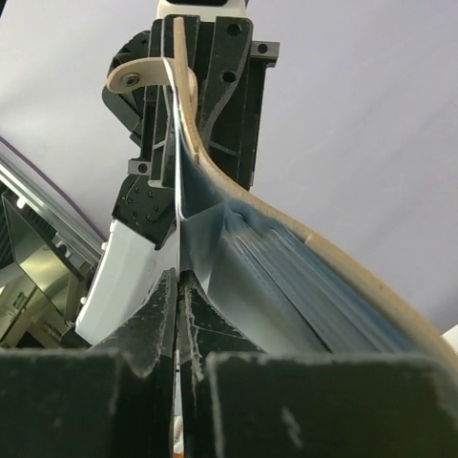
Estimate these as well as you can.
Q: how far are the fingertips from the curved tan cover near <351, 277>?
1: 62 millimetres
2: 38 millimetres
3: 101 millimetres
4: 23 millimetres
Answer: 1
